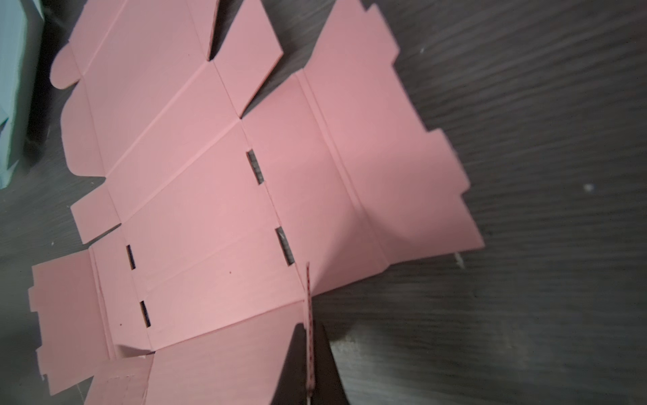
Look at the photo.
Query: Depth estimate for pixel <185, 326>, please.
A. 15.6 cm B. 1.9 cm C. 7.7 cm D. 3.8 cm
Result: A. 15.6 cm
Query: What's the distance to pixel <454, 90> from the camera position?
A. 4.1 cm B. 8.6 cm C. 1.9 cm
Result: B. 8.6 cm
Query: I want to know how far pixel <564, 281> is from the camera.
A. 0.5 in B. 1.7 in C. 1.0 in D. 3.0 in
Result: D. 3.0 in
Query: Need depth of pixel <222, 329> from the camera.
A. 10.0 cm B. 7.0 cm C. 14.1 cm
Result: C. 14.1 cm
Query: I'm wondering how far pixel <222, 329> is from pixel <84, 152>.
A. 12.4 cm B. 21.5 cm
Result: B. 21.5 cm
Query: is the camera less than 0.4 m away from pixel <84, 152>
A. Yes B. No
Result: A. Yes
